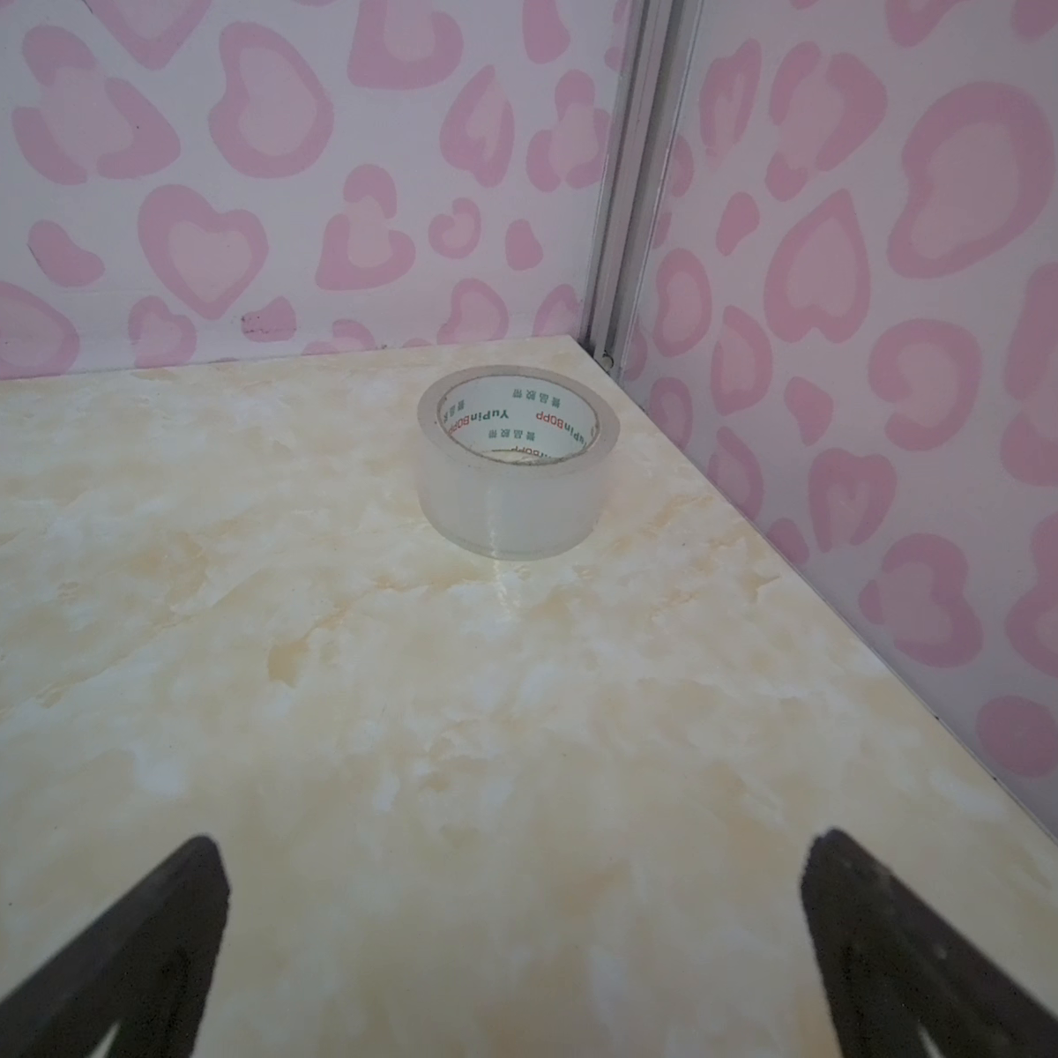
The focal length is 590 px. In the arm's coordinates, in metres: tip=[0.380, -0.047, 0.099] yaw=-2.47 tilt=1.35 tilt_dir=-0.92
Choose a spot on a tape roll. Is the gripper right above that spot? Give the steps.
Tape roll: at (518, 431)
Spot straight below the gripper: (479, 1035)
Offset right in the image ≈ 0.015 m
Offset up in the image ≈ 0.255 m
Image right, in the arm's axes = (cos(yaw), sin(yaw)) = (cos(-2.47), sin(-2.47)) = (-0.783, -0.622)
Image up, in the arm's axes = (-sin(yaw), cos(yaw)) = (0.622, -0.783)
Move = offset right × image right + offset up × image up = 0.015 × (-0.783, -0.622) + 0.255 × (0.622, -0.783) = (0.147, -0.209) m
Target = tip + move = (0.380, -0.047) + (0.147, -0.209) = (0.527, -0.256) m
Distance to move = √(0.147² + (-0.209)²) = 0.256 m
Lined up (within 0.02 m)? 0.256 ≥ 0.02, so no
